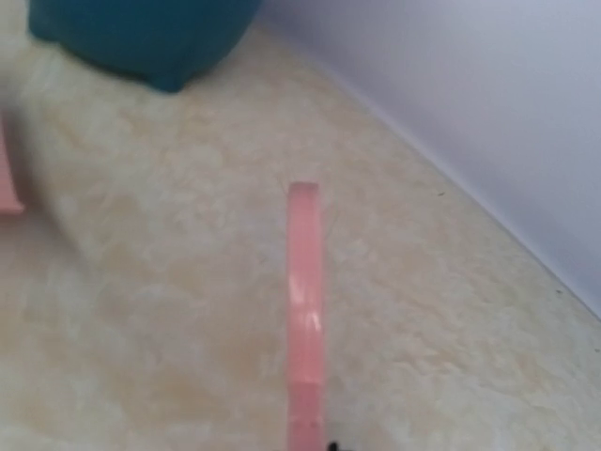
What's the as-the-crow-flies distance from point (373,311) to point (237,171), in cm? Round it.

15 cm.

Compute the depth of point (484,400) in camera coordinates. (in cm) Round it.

33 cm.

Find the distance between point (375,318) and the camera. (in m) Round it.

0.33 m.

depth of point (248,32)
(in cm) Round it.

54 cm.

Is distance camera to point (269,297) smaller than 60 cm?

Yes.

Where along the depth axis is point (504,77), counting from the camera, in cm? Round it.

48 cm.

